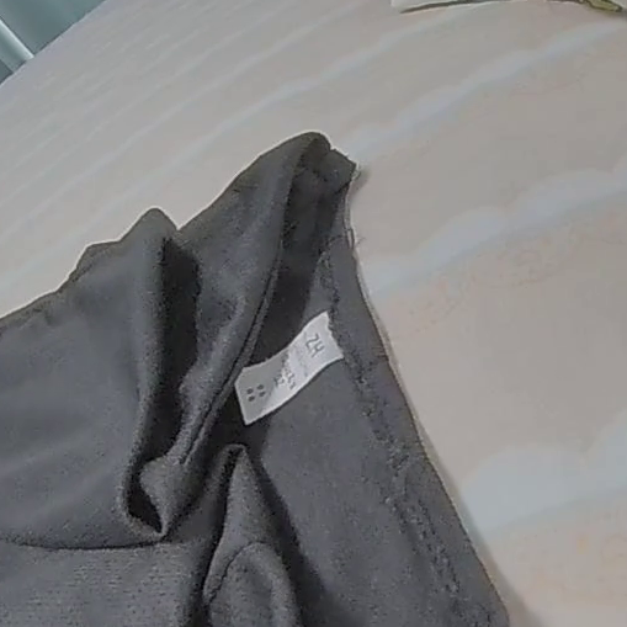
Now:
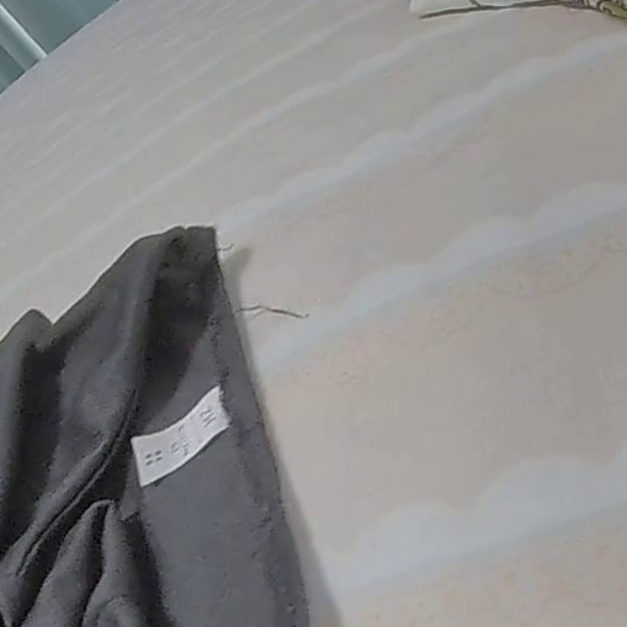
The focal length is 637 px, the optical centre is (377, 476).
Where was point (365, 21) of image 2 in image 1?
[347, 17]
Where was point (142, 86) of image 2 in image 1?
[128, 86]
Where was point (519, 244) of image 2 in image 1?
[499, 235]
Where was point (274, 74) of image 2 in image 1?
[257, 71]
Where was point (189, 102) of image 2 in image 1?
[174, 101]
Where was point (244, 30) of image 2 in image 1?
[228, 27]
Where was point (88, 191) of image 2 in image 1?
[74, 191]
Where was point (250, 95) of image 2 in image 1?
[234, 92]
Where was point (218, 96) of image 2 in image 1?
[203, 94]
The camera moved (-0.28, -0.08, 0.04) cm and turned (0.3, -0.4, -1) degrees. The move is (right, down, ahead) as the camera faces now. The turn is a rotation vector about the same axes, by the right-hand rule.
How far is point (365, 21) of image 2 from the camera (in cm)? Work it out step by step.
Match in image 1: (347, 17)
Lens distortion: too large to triangulate
Depth: about 29.0 cm
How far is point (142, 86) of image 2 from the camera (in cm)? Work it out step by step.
Match in image 1: (128, 86)
Lens distortion: too large to triangulate
Depth: about 44.2 cm
